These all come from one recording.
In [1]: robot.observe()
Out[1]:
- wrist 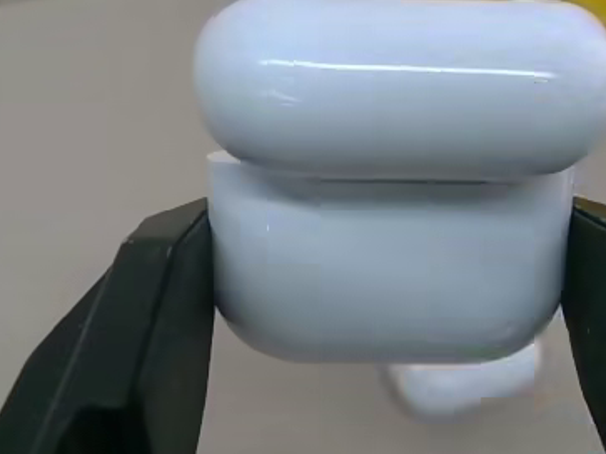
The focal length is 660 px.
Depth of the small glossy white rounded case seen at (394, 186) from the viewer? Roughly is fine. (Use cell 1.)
3 inches.

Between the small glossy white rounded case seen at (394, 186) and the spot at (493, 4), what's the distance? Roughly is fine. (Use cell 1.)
1 inch.

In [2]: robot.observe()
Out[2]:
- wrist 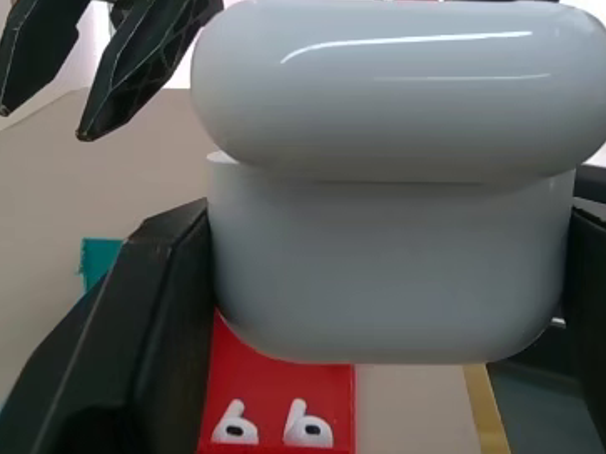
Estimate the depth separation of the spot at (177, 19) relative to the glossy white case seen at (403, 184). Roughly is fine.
6 inches.

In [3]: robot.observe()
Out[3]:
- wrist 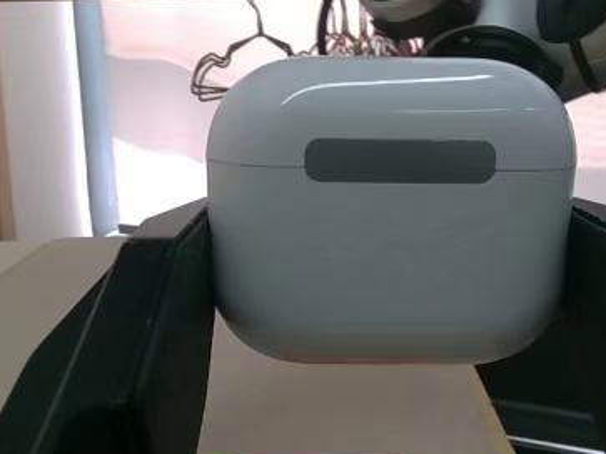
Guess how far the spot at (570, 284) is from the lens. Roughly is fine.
4 inches.

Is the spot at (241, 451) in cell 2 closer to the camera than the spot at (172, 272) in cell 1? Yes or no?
No.

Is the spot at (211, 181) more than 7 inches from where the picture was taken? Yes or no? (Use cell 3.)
No.

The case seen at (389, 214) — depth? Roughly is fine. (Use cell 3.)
3 inches.

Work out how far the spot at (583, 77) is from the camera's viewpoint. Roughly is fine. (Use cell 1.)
3 inches.

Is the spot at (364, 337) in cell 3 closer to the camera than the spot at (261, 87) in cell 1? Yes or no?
No.

